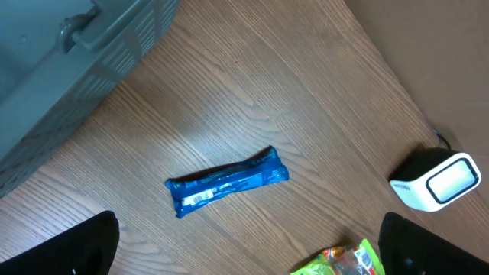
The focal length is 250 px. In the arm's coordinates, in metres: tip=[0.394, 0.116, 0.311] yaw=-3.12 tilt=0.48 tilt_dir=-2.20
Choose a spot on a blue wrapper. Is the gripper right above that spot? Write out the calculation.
Blue wrapper: pixel (250, 174)
Spot straight below the gripper: (186, 142)
Offset right in the image: about 0.098 m
Offset up in the image: about -0.049 m
Image right, in the arm's axes = (cos(yaw), sin(yaw)) = (cos(-3.12), sin(-3.12)) = (-1.000, -0.022)
Image up, in the arm's axes = (-sin(yaw), cos(yaw)) = (0.022, -1.000)
Move = offset right * image right + offset up * image up = 0.098 * (-1.000, -0.022) + (-0.049) * (0.022, -1.000) = (-0.099, 0.047) m
Target = tip + move = (0.394, 0.116) + (-0.099, 0.047) = (0.295, 0.163) m
Distance to move = sqrt((-0.099)^2 + 0.047^2) = 0.110 m
Lined up (within 0.02 m)? 0.110 >= 0.02, so no
